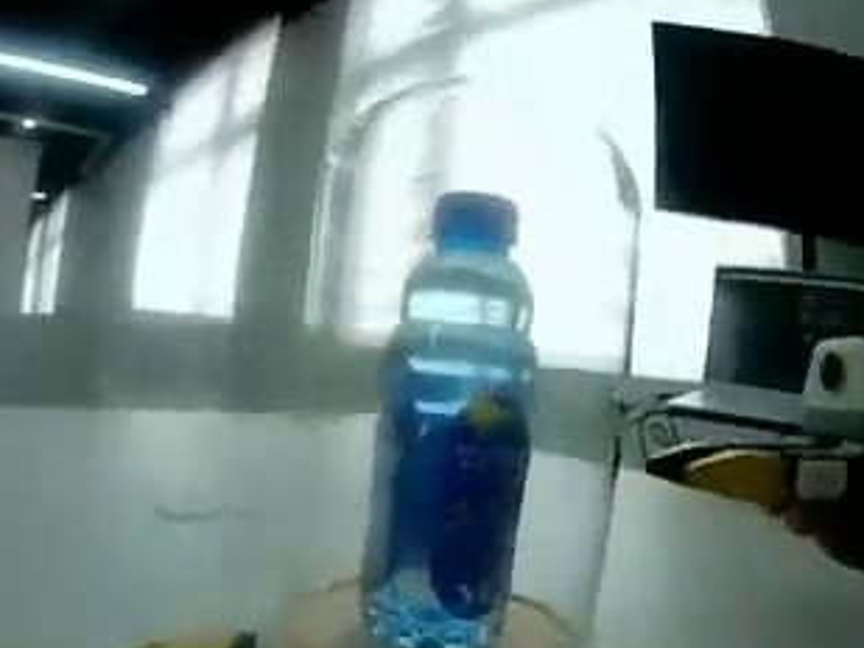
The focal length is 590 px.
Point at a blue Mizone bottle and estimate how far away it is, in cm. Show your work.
Pixel: (459, 364)
Endpoints: (379, 420), (529, 434)
Size in pixels = sqrt((529 - 379)^2 + (434 - 420)^2) = 151 px
Real size ≈ 6.4 cm
Distance = focal length * real size / size in pixels = 590 * 6.4 / 151 = 25.0 cm
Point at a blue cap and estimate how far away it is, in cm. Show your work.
Pixel: (471, 219)
Endpoints: (435, 217), (516, 223)
Size in pixels = sqrt((516 - 435)^2 + (223 - 217)^2) = 81 px
Real size ≈ 3.6 cm
Distance = focal length * real size / size in pixels = 590 * 3.6 / 81 = 26.2 cm
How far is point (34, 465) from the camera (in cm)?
54.5
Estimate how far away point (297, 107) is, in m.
2.305
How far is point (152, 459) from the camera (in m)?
0.670
